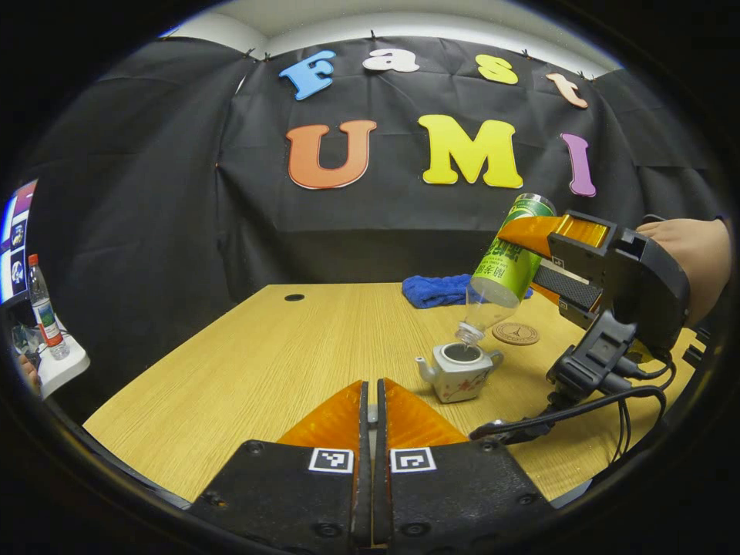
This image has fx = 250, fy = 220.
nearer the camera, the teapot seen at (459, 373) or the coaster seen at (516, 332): The teapot.
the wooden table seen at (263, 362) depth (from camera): 30.7 centimetres.
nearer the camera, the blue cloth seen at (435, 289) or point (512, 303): Point (512, 303).
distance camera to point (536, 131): 57.5 centimetres.
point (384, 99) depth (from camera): 63.8 centimetres.
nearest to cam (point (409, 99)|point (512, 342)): Point (512, 342).
